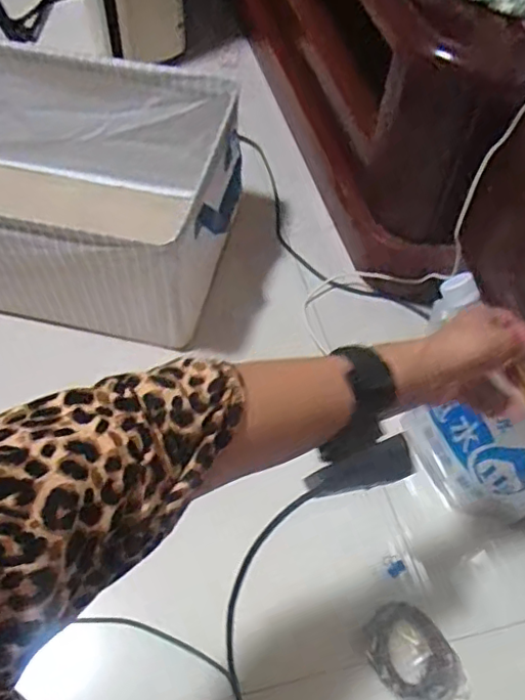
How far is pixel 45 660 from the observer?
569mm

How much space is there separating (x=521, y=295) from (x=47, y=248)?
20.62 inches

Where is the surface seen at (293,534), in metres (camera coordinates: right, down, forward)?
(0.033, 0.206, 0.638)

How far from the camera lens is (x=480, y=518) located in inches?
26.92

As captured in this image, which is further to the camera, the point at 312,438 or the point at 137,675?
the point at 137,675

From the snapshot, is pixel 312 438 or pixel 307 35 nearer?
pixel 312 438

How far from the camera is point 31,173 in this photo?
977 mm

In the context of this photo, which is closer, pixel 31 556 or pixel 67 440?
pixel 31 556

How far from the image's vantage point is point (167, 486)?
0.284 meters

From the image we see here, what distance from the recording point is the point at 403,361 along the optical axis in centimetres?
41.5

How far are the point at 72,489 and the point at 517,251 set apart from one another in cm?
58.6

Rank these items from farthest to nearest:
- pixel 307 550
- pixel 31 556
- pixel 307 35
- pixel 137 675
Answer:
1. pixel 307 35
2. pixel 307 550
3. pixel 137 675
4. pixel 31 556

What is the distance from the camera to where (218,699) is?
1.814 ft

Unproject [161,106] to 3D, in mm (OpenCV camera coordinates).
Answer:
(-137, -301, 862)

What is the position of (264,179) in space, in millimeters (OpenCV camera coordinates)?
(-3, -248, 1017)

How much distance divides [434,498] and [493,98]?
0.402m

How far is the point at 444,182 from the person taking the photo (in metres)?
0.722

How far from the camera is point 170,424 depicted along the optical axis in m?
0.294

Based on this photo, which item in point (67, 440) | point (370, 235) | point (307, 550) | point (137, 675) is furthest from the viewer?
point (370, 235)

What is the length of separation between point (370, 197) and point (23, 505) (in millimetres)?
669

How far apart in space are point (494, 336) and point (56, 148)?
0.739 m

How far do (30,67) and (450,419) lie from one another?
27.11 inches

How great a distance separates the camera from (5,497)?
0.717ft
